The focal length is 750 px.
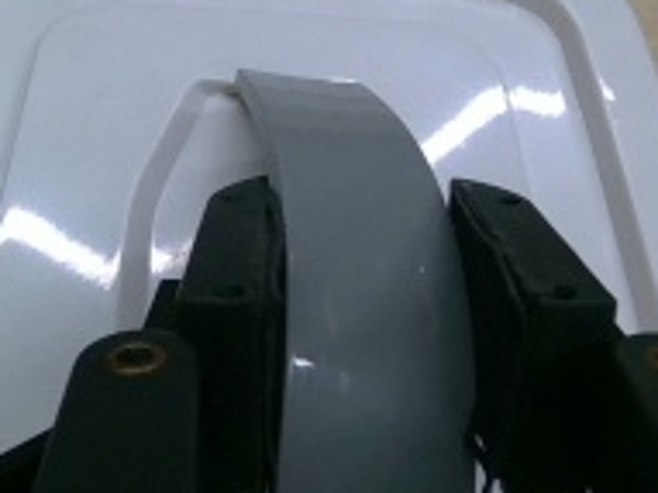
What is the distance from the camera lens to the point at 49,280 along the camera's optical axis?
0.406ft

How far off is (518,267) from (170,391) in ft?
0.129

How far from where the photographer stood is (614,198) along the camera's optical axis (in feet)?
0.495

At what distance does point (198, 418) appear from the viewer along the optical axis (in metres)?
0.062

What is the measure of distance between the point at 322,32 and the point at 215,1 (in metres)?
0.025

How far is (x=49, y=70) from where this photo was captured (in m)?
0.148

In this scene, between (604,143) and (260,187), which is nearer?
(260,187)

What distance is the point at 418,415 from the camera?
8.3 centimetres

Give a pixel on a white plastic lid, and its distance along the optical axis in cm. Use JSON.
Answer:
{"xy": [1, 118], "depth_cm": 13.9}

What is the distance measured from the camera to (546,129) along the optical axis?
163 millimetres

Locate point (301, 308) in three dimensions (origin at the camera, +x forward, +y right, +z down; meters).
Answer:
(0.083, -0.003, 0.007)

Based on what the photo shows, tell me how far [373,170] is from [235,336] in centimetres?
3.3

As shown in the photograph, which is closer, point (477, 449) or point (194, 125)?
point (477, 449)

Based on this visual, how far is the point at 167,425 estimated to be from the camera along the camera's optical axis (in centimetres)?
6.1

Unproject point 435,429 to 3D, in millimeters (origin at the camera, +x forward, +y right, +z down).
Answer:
(84, 12, 20)

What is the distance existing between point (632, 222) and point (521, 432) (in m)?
0.079

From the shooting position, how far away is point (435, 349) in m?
0.086

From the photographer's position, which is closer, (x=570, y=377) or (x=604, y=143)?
(x=570, y=377)
